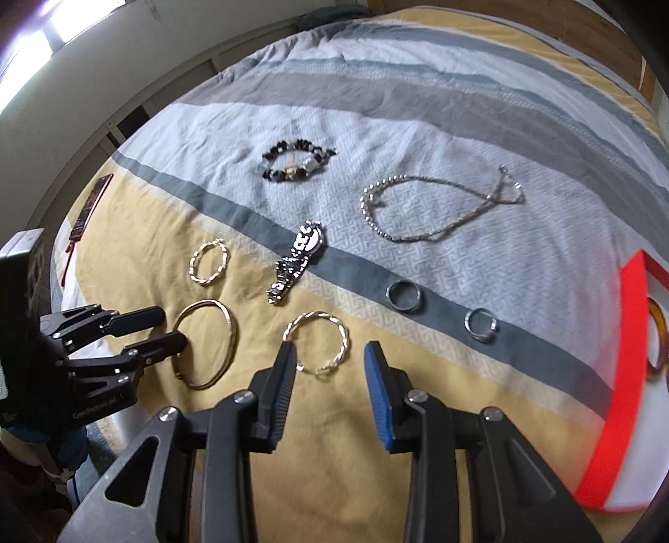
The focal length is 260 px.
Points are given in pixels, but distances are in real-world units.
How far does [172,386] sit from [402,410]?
168mm

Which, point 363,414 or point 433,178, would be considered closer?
point 363,414

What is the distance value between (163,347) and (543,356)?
249 millimetres

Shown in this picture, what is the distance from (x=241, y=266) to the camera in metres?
0.187

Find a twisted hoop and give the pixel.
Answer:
[334,334]

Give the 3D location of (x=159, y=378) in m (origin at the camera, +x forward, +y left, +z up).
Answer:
(0.159, 0.136, -0.077)

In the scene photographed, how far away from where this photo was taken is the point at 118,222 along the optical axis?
0.830 ft

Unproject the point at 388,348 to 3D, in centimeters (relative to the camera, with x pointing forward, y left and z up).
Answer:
(13.9, -3.3, -3.8)

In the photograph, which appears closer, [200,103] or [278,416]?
[278,416]

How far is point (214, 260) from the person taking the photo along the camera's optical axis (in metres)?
0.194

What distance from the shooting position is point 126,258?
8.64 inches

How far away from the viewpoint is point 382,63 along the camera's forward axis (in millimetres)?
358

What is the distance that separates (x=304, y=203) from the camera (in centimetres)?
20.1

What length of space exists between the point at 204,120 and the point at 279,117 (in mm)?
161

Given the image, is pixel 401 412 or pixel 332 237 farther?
pixel 332 237

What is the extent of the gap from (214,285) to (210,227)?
6.1cm

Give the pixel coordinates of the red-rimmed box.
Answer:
(627, 376)

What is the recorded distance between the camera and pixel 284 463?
0.375ft

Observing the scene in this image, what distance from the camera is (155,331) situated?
177 millimetres
